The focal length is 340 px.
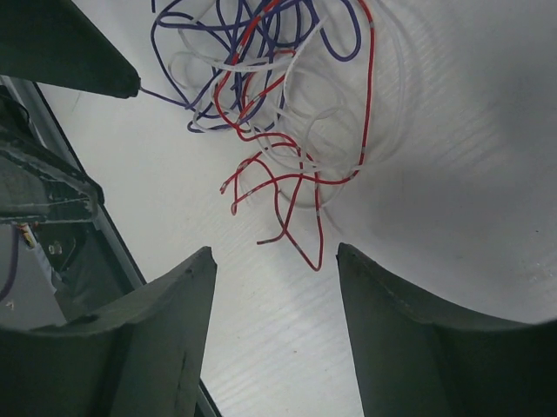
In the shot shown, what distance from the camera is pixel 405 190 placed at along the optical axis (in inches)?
5.73

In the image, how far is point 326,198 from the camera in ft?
0.548

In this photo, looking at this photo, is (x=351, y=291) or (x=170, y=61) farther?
(x=170, y=61)

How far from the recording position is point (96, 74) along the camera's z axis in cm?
14.6

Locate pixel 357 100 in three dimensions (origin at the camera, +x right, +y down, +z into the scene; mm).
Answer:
(34, -50, 150)

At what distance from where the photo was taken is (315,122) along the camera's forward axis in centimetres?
16.3

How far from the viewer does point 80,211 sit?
0.315 feet

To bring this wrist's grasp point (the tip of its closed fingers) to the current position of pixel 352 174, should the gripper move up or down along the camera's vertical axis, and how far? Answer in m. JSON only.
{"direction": "up", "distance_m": 0.036}

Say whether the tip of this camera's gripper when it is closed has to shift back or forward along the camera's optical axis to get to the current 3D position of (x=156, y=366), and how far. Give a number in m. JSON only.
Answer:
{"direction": "back", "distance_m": 0.073}

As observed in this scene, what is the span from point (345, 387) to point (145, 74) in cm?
23.0

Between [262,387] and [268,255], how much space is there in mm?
93

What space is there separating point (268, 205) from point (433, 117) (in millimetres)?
93

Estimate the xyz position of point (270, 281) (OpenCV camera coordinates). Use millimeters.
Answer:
(-5, 40, 198)

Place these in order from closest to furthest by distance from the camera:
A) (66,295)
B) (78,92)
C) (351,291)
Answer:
(351,291) → (78,92) → (66,295)

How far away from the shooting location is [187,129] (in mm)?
213

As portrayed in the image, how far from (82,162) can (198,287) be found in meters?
0.243

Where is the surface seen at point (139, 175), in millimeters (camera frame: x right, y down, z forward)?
(-104, -28, 251)

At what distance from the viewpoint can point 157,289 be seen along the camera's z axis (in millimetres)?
95

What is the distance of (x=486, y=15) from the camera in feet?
0.388

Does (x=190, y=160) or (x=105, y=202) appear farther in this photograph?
(x=105, y=202)

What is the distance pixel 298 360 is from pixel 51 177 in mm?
161

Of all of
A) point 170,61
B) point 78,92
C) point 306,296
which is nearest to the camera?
point 306,296

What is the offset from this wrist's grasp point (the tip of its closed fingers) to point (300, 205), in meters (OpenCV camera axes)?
(0.012, -0.022, 0.027)

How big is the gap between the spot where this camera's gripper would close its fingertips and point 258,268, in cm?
5.5

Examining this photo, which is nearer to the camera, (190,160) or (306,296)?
(306,296)

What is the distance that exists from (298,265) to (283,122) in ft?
0.248

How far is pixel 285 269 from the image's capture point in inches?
7.48
